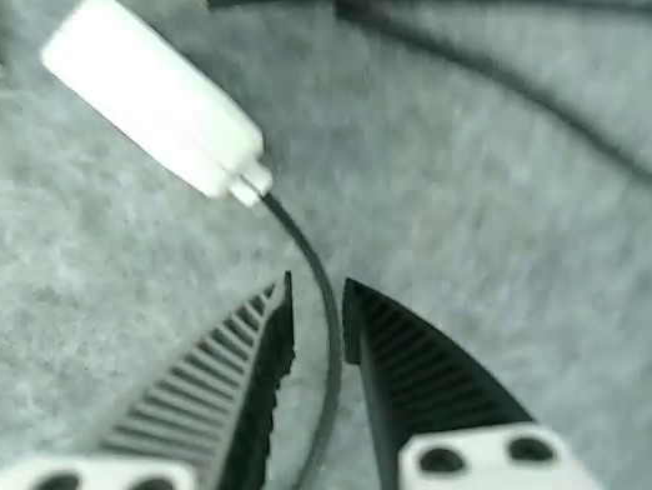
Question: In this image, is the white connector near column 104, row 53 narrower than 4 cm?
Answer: Yep

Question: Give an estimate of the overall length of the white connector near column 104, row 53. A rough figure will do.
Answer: It comes to about 6 cm.

